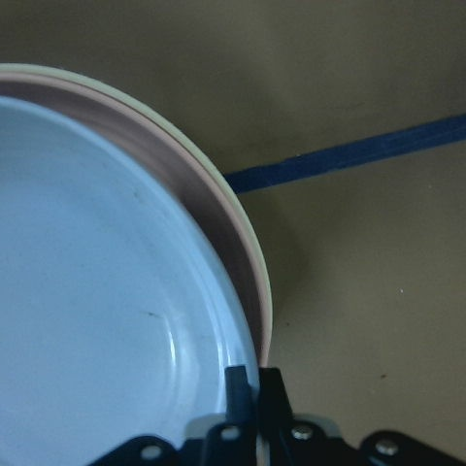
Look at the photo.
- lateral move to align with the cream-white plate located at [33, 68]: Left 78 millimetres
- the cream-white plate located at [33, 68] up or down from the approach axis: Up
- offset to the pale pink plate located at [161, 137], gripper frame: Left 33 millimetres, then up 93 millimetres, then forward 10 millimetres
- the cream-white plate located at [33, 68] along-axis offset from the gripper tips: 11 millimetres
